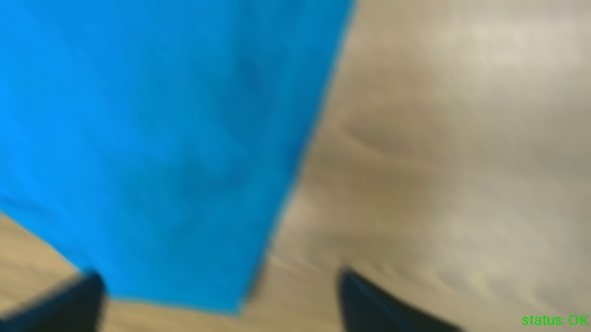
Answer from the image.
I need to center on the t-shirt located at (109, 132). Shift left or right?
Horizontally, the t-shirt located at (109, 132) is offset from the gripper to the left.
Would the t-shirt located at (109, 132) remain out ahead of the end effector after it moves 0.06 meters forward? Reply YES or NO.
YES
